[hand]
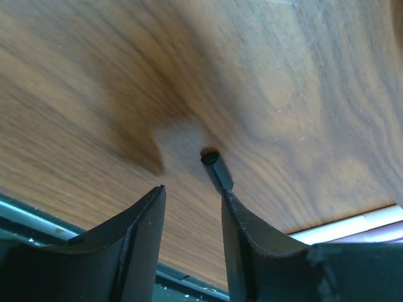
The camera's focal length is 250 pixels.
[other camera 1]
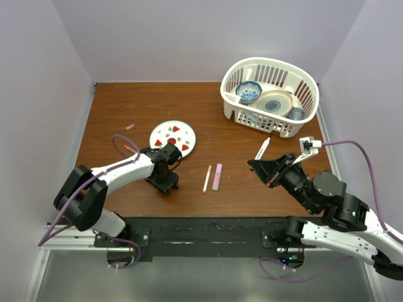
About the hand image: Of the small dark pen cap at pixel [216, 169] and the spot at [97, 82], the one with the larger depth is the small dark pen cap at pixel [216, 169].
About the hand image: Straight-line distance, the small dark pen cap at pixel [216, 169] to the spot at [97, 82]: 79 millimeters.
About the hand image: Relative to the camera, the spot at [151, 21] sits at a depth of 97 millimeters.
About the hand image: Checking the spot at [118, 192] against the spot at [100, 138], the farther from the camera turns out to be the spot at [118, 192].
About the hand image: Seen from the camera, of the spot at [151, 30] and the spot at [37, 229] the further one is the spot at [37, 229].
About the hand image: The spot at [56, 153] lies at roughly 136 millimeters from the camera.
